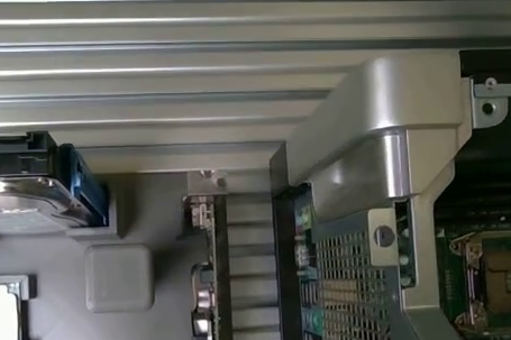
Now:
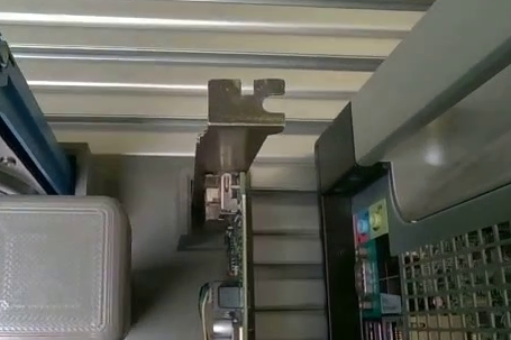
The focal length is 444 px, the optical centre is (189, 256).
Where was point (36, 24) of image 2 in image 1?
[67, 76]
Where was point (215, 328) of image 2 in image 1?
[199, 294]
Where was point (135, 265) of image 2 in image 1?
[149, 250]
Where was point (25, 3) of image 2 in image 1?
[58, 61]
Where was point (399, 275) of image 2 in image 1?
[316, 255]
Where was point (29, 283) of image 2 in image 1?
[112, 285]
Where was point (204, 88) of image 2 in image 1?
[191, 119]
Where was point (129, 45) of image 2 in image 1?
[136, 89]
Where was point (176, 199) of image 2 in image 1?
[175, 203]
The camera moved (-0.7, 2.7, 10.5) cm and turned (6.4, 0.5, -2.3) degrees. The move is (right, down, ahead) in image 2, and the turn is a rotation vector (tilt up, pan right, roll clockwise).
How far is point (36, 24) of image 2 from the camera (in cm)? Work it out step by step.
Same point in image 1: (67, 76)
Lens distortion: small
Without the rotation = (67, 76) rotated by (-6.4, -0.5, 2.3) degrees = (74, 127)
Disparity in y = 127 - 24 = 103 px
Pixels from centre = 127 - 256 = -129 px
Depth = (focal length * move down - pixels from centre * move ahead) / disparity = (444 * 2.7 - (-129) * 10.5) / 103 = (1198.8 - (-1354.5)) / 103 = 2553.3 / 103 = 24.8 cm
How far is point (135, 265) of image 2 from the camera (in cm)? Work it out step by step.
Same point in image 1: (149, 250)
Lens distortion: small
Without the rotation = (149, 250) rotated by (-6.4, -0.5, 2.3) degrees = (144, 298)
Disparity in y = 298 - 265 = 33 px
Pixels from centre = 298 - 256 = 42 px
Depth = (focal length * move down - pixels from centre * move ahead) / disparity = (444 * 2.7 - 42 * 10.5) / 33 = (1198.8 - 441) / 33 = 757.8 / 33 = 23.0 cm
